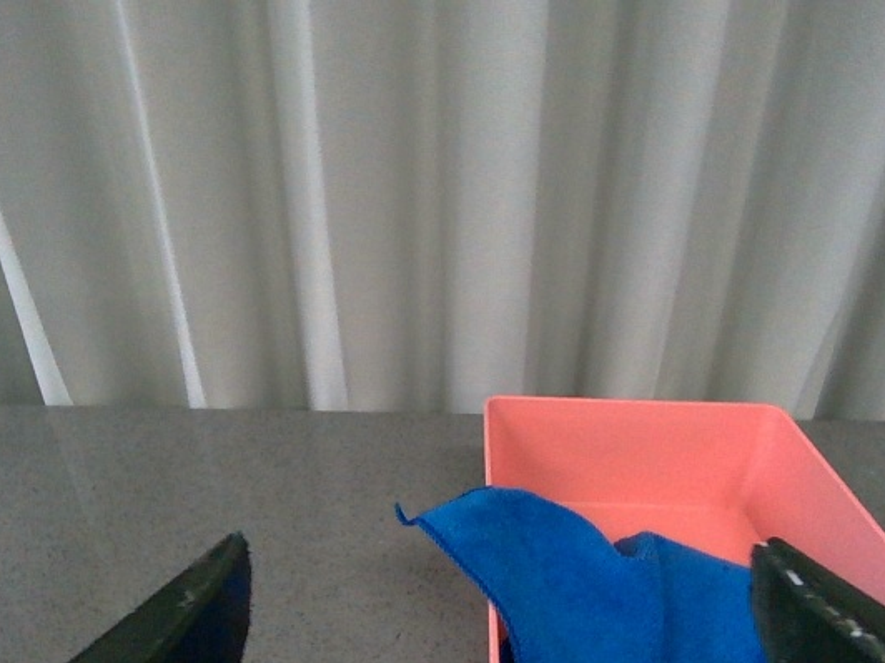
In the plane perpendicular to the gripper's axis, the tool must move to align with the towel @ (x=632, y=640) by 10.3 cm to the right and 22.9 cm down.
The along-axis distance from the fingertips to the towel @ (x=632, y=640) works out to 17.9 cm.
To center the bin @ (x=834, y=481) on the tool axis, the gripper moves 26.0 cm to the right and 19.5 cm down.
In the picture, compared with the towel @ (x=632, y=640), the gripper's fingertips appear higher.
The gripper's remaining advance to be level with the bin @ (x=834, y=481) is 28.4 cm.
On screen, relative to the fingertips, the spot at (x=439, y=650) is lower.
